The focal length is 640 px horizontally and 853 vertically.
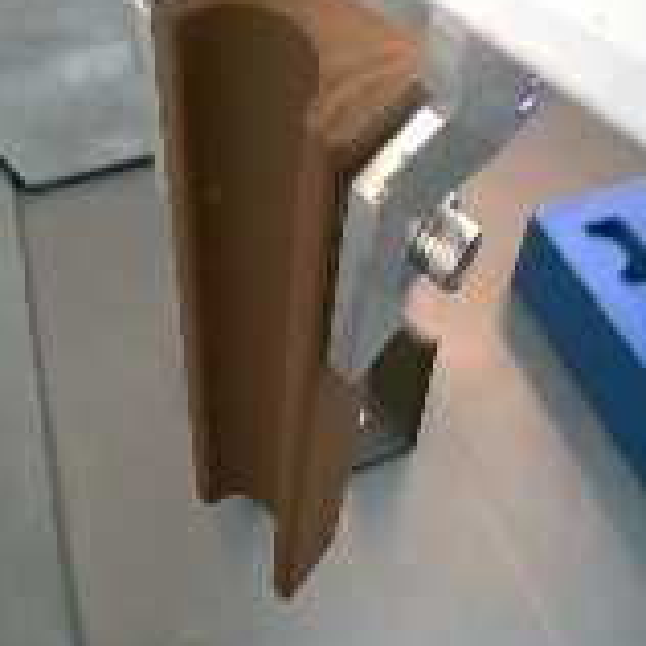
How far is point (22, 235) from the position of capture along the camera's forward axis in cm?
49.9

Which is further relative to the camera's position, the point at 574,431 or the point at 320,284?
the point at 574,431

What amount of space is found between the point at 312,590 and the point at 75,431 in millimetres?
174

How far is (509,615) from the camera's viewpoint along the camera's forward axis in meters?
0.362

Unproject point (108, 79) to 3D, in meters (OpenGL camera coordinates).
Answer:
(-0.189, 0.161, -0.551)

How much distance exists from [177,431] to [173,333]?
6.8 centimetres

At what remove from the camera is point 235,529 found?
374mm

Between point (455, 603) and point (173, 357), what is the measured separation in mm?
220

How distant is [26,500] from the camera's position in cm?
34.4

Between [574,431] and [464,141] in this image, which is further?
[574,431]

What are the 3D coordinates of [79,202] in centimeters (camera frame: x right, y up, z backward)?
(-20.8, 7.8, -52.8)

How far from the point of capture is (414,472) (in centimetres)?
40.9

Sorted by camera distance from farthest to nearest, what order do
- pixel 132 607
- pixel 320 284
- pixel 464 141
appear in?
pixel 132 607
pixel 320 284
pixel 464 141

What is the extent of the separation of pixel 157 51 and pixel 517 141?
0.539 m

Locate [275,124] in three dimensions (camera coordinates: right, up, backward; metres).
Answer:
(-0.011, 0.033, -0.142)

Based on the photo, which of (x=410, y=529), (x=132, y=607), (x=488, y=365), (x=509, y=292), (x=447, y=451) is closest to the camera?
(x=132, y=607)

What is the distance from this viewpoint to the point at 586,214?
481mm

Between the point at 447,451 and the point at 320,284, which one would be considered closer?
the point at 320,284

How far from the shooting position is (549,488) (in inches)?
16.18

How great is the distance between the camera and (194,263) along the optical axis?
0.165 meters

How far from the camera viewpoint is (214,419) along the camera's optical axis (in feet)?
0.667

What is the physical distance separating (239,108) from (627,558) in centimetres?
34.3

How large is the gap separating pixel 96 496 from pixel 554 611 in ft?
0.889
